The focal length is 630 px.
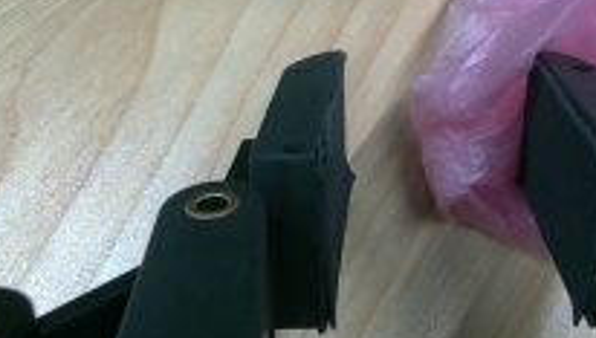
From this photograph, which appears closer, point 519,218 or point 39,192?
point 519,218

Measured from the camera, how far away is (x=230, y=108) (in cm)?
12.0

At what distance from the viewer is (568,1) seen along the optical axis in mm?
95

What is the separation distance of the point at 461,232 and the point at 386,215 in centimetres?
1.3

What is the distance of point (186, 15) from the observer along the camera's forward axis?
12.9 cm

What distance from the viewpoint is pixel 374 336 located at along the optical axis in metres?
0.101

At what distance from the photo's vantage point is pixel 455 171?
9.3cm

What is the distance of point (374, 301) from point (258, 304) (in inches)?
1.84

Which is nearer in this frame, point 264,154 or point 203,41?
point 264,154

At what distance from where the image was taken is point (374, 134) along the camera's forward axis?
0.110m

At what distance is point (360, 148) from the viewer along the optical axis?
11.1 centimetres

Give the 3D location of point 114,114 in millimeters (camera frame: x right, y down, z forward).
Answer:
(-34, -11, 123)

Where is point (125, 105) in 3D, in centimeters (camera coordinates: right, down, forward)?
(-3.2, -1.2, 12.4)

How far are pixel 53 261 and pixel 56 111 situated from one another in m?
0.029

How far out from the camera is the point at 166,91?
123mm

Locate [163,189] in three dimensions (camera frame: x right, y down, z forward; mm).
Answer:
(-23, 3, 116)

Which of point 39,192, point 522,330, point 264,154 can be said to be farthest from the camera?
point 39,192

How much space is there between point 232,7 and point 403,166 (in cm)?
5.2

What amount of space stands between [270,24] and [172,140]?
0.098 ft

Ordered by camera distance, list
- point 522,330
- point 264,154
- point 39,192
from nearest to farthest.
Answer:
point 264,154
point 522,330
point 39,192

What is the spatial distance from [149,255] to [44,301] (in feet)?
0.175

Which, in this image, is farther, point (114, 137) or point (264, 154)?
point (114, 137)

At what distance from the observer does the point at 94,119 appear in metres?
0.123
